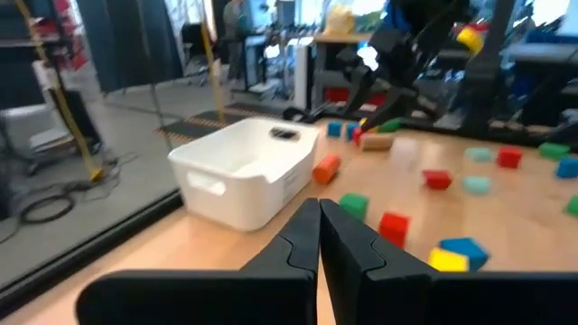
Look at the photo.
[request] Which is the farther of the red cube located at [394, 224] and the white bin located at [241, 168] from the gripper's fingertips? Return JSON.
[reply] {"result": "white bin"}
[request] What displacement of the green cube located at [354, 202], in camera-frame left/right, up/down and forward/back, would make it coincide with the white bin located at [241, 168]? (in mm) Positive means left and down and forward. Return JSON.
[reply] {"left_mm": 164, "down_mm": -41, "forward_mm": 139}
